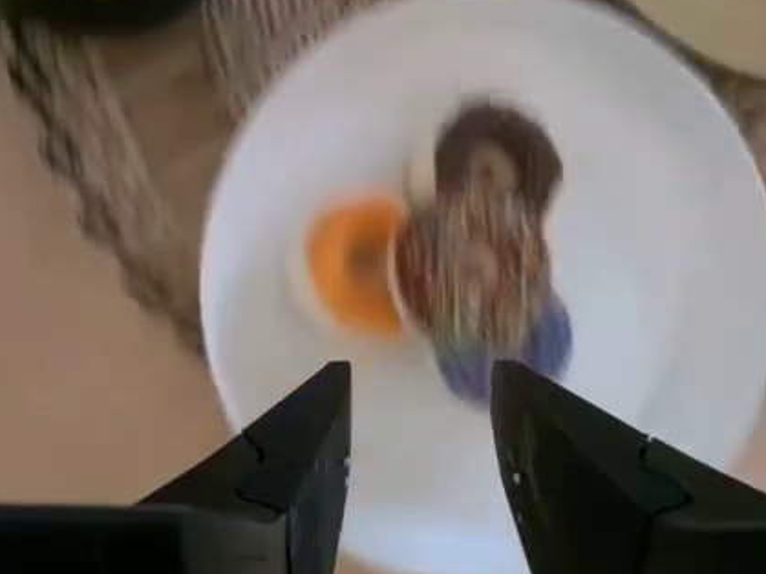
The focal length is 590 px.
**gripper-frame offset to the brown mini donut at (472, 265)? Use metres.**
right: 0.024 m, then up: 0.002 m, then forward: 0.063 m

